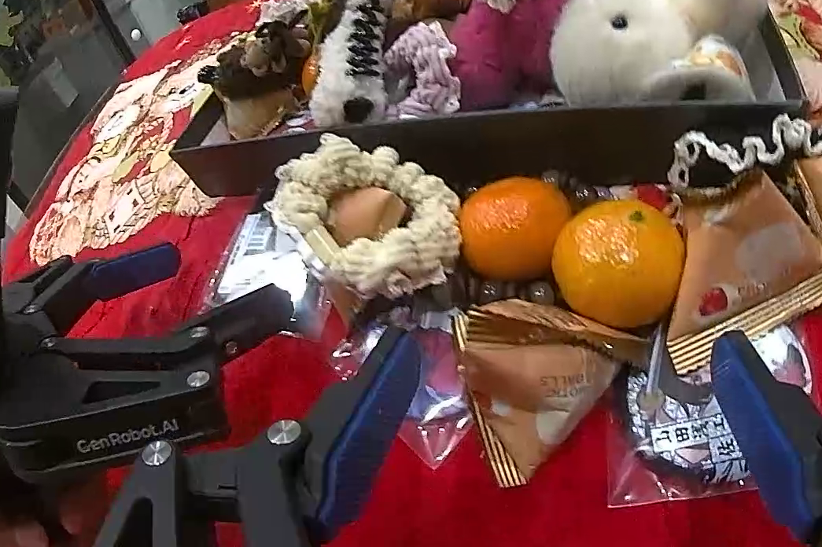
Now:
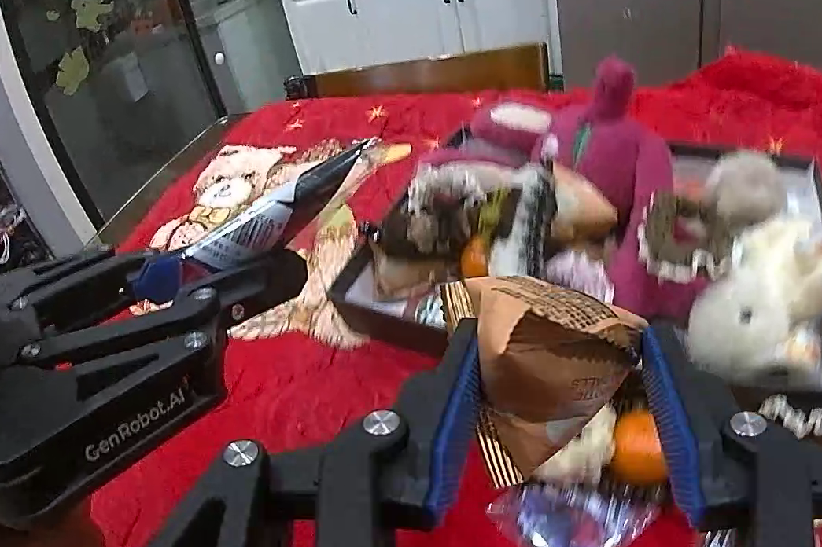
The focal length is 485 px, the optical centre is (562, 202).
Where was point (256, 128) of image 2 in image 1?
[148, 61]
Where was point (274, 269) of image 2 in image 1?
moved
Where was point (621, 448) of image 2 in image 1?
[470, 229]
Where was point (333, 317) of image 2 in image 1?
[193, 190]
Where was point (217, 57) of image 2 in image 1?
[133, 34]
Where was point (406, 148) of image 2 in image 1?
hidden
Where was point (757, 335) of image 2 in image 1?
[640, 45]
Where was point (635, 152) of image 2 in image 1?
out of view
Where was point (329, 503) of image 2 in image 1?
on the gripper
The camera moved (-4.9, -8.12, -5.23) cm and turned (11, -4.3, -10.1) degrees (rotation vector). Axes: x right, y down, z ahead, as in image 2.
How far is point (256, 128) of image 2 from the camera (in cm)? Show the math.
Match in image 1: (148, 61)
Lens distortion: too large to triangulate
Depth by eye ≈ 56.2 cm
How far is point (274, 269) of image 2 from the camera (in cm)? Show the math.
Match in image 1: it moved, so can't triangulate
Depth by eye ≈ 14.4 cm
